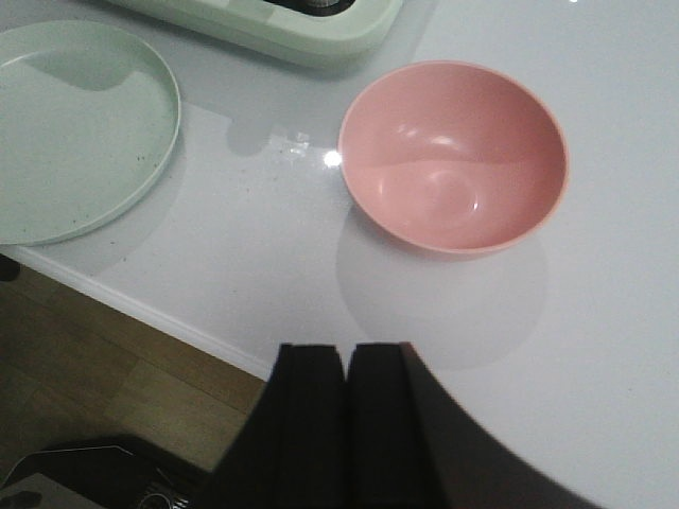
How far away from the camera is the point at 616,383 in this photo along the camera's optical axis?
0.31 metres

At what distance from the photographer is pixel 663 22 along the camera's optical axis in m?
0.43

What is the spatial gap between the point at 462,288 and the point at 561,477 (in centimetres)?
11.7

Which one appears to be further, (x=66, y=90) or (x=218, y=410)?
(x=218, y=410)

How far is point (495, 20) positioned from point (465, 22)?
0.084 ft

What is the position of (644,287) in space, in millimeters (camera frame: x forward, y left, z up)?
(334, -195, -29)

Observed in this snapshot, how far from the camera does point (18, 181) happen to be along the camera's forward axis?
355 mm

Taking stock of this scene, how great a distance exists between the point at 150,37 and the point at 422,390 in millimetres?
409

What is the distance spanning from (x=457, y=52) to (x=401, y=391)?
37.8 cm

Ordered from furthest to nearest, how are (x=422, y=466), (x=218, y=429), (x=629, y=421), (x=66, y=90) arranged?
(x=218, y=429), (x=66, y=90), (x=629, y=421), (x=422, y=466)

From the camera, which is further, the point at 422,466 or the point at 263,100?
the point at 263,100

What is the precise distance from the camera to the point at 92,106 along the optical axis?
381 mm

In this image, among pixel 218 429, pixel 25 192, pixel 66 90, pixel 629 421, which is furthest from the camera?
pixel 218 429

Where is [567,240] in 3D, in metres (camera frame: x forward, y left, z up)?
(0.349, -0.153, 0.001)

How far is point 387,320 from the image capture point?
12.77 inches

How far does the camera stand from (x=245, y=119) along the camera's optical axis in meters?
0.39

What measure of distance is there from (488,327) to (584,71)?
0.746 feet

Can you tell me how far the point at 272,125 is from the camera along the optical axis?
38.4 centimetres

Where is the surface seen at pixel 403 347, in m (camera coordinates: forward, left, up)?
(0.110, -0.014, -0.022)

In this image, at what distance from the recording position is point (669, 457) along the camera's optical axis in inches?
11.51

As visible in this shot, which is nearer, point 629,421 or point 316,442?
point 316,442

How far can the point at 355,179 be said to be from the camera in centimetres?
32.7

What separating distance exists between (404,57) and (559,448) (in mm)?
296
